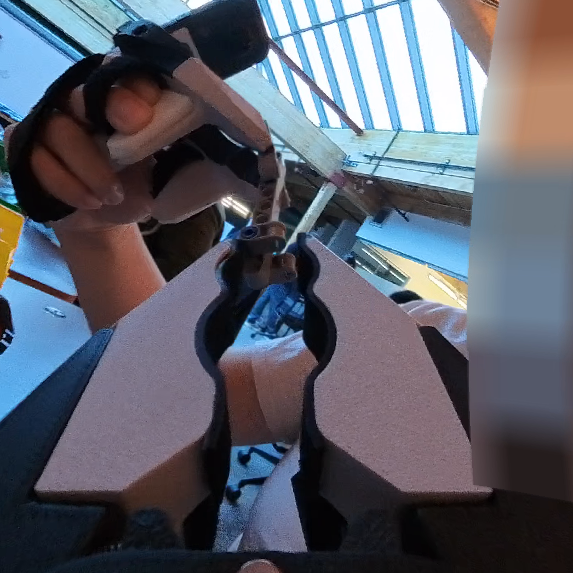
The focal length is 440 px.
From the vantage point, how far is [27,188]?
0.761 ft

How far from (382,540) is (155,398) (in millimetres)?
43

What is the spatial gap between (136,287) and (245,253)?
257 millimetres

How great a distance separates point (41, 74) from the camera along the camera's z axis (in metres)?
3.385

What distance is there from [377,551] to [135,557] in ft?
0.098

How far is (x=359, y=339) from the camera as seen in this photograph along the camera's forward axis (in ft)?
0.302

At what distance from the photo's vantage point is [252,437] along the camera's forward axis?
45.7cm

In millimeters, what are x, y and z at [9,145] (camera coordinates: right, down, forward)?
(-146, -74, 226)

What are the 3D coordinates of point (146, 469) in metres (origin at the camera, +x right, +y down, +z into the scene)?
(-0.021, 0.027, 0.066)

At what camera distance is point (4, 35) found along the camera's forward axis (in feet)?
10.531

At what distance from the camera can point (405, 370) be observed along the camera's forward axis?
0.279 ft

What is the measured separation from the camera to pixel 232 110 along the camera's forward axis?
18.1cm

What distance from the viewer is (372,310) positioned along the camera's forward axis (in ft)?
0.330

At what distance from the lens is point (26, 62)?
10.879 ft

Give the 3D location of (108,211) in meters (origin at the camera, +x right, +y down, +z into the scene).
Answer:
(-0.113, -0.048, 0.276)
